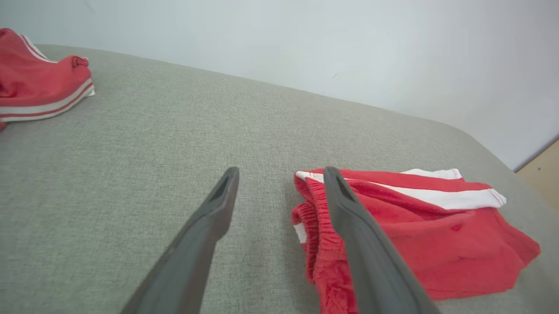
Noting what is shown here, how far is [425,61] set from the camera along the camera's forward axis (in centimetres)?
60.6

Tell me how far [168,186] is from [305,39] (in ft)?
1.569

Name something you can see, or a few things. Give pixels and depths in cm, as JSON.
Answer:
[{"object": "garment", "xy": [437, 235], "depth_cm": 19.4}]

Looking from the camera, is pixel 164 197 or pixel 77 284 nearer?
pixel 77 284

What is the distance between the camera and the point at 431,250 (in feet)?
0.591

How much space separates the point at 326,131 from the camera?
30.3 cm

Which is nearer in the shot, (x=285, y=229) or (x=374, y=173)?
(x=285, y=229)

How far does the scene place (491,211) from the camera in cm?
26.8

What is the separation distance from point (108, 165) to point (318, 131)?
23.3cm

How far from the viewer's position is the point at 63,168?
15.7 cm

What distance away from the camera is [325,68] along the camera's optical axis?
22.45 inches

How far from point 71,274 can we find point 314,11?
1.857 feet

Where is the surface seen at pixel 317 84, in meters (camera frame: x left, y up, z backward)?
(-0.109, 0.183, -0.597)

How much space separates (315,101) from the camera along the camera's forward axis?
0.384m

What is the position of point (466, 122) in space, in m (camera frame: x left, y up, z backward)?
(-0.725, 0.104, -0.801)

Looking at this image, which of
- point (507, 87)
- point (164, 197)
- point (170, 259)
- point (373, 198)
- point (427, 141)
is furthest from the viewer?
point (507, 87)

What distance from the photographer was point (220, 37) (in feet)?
1.577

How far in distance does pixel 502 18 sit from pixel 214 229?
902 mm
